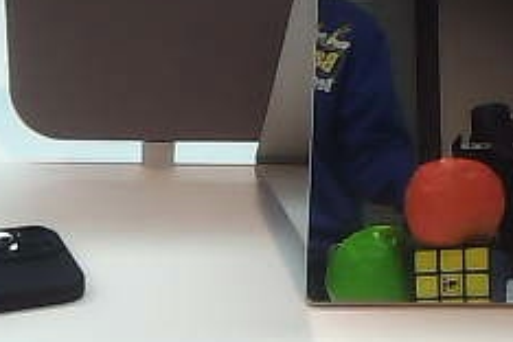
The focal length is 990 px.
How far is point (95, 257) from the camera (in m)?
0.566
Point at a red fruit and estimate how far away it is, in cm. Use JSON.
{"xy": [454, 200], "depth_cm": 52.0}
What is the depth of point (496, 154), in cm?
51.8
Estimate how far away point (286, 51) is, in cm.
59.2
